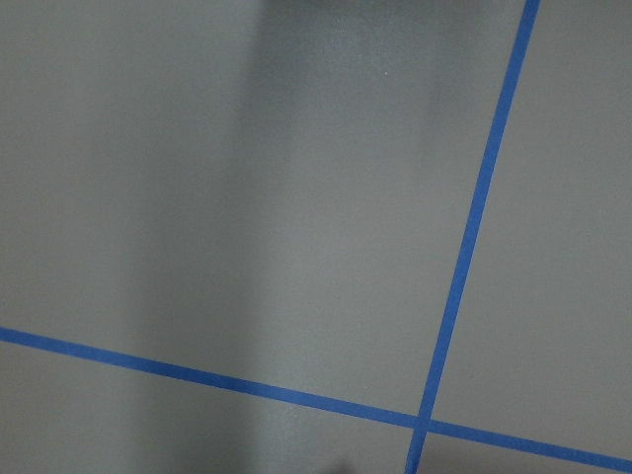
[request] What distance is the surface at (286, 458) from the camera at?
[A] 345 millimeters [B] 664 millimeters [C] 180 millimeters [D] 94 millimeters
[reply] [A]
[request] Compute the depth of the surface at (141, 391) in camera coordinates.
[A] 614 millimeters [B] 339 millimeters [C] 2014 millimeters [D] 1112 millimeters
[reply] [B]
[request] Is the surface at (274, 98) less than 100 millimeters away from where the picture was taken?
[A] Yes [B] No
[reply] [B]
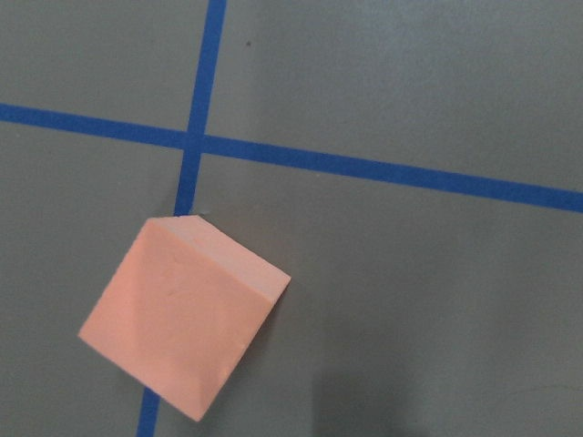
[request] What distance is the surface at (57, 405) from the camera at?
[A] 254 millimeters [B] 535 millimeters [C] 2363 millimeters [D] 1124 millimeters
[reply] [A]
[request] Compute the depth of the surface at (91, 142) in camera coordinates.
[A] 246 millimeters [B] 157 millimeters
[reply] [A]
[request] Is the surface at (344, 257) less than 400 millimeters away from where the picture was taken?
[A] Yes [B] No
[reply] [A]
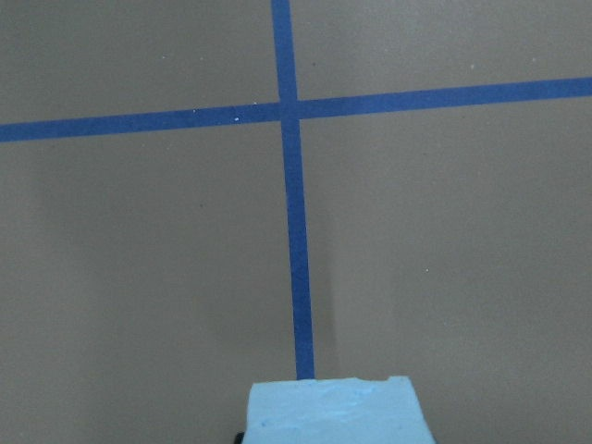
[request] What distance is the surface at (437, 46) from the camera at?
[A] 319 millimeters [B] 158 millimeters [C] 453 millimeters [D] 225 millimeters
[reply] [D]
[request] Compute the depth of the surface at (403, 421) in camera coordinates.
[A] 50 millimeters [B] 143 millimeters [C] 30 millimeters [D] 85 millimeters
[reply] [B]
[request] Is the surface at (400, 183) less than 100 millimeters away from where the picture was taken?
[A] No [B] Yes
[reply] [A]
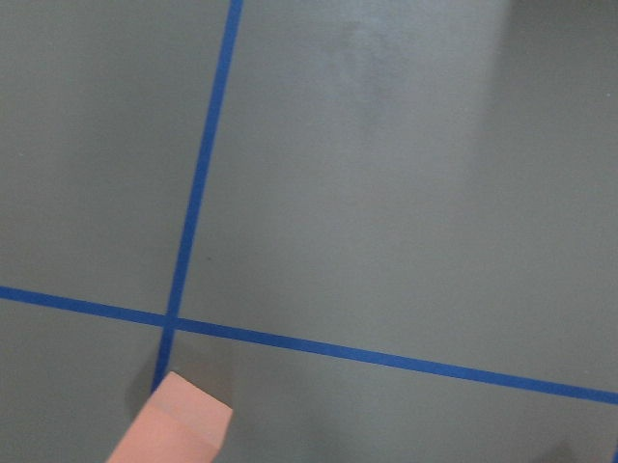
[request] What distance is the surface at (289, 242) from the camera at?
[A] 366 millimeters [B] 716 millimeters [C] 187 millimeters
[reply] [A]
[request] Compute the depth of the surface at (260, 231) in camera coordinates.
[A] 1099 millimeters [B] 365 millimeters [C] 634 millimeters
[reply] [B]
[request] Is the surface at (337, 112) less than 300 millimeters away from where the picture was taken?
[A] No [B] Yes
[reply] [A]
